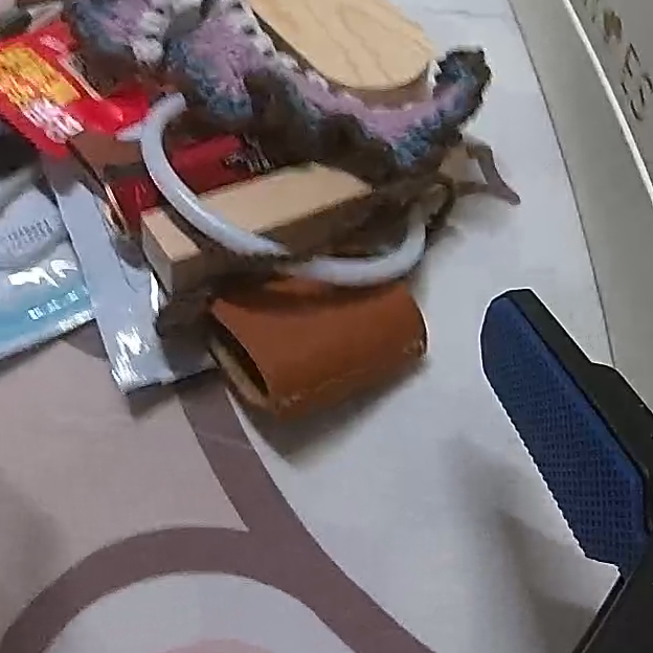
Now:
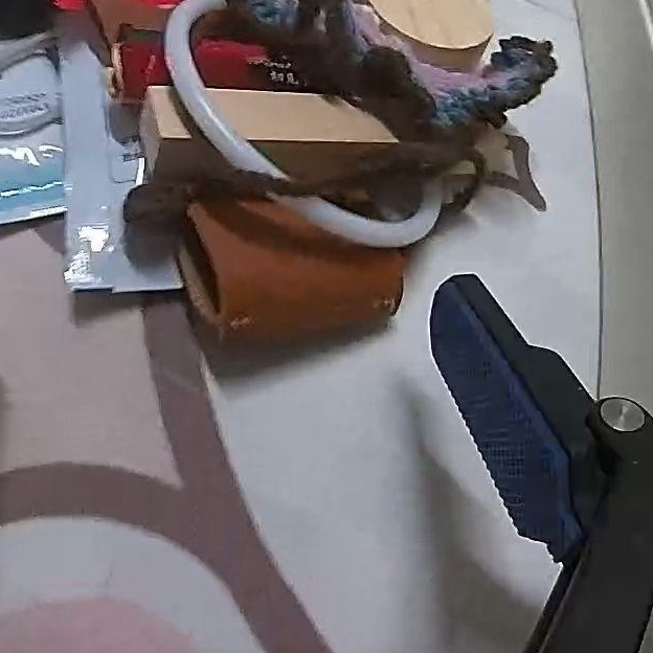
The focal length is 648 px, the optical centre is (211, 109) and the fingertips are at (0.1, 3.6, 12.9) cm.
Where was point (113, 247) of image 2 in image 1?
[149, 348]
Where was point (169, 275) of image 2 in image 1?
[204, 362]
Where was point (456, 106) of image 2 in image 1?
[415, 140]
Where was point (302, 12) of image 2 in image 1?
[255, 102]
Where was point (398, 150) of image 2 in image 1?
[374, 198]
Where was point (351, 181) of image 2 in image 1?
[342, 240]
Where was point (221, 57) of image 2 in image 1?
[197, 162]
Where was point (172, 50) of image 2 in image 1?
[152, 162]
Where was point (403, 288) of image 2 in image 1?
[422, 317]
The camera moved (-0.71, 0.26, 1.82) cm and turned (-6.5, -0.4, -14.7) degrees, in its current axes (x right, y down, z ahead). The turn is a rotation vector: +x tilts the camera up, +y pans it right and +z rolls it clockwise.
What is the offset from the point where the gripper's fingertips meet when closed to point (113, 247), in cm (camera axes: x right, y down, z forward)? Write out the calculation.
Same point in image 1: (149, 348)
Lens distortion: too large to triangulate
Estimated depth ~ 13.6 cm
Right of the camera = (x - centre x) * depth / focal length = (113 - 211) * 13.6 / 648 = -2.1 cm
Down from the camera = (y - centre y) * depth / focal length = (247 - 109) * 13.6 / 648 = 2.9 cm
Offset = (right, down, depth) - fingertips = (-2.1, 2.9, 13.6) - (0.1, 3.6, 12.9) = (-2.2, -0.7, 0.7) cm
Between the fingers? maybe
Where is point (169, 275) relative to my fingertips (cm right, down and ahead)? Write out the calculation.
Same point in image 1: (204, 362)
Lens distortion: too large to triangulate
Estimated depth ~ 13.5 cm
Right of the camera = (x - centre x) * depth / focal length = (169 - 211) * 13.5 / 648 = -0.9 cm
Down from the camera = (y - centre y) * depth / focal length = (275 - 109) * 13.5 / 648 = 3.5 cm
Offset = (right, down, depth) - fingertips = (-0.9, 3.5, 13.5) - (0.1, 3.6, 12.9) = (-1.0, -0.1, 0.6) cm
Between the fingers? maybe
